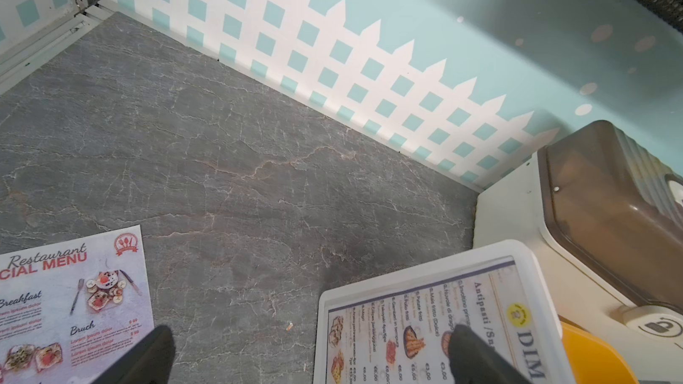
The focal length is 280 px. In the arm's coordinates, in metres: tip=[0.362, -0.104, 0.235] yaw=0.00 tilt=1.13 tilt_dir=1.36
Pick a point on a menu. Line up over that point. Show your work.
Menu: pixel (44, 312)
Spot straight below the gripper: (213, 378)
Offset right in the picture ≈ -0.148 m
Offset up in the picture ≈ 0.043 m
Picture right, in the arm's axes = (cos(yaw), sin(yaw)) = (cos(0.00), sin(0.00)) = (1.000, 0.000)
Picture up, in the arm's axes = (-sin(yaw), cos(yaw)) = (0.000, 1.000)
Move = offset right × picture right + offset up × picture up = -0.148 × (1.000, 0.000) + 0.043 × (0.000, 1.000) = (-0.148, 0.043) m
New position = tip + move = (0.362, -0.104) + (-0.148, 0.043) = (0.214, -0.061) m
Distance to move = √((-0.148)² + 0.043²) = 0.154 m
Lined up already (within 0.02 m)? 0.154 ≥ 0.02, so no
